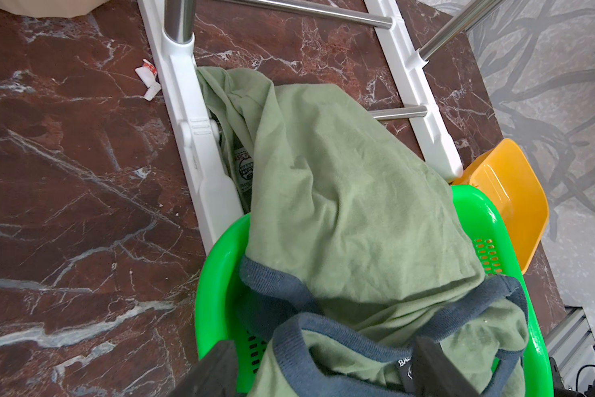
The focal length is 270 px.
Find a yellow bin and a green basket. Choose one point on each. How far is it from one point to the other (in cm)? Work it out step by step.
Yellow bin: at (501, 174), depth ~ 55.8 cm
Green basket: at (216, 322), depth ~ 16.5 cm
Gap in the image plane ~ 44.7 cm
Depth gap = 55.8 - 16.5 = 39.3 cm
Distance = sqrt(gap in the image plane**2 + depth gap**2) = sqrt(44.7**2 + 39.3**2) = 59.5 cm
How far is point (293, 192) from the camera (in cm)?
19.6
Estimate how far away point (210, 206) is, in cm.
23.0
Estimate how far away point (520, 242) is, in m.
0.474
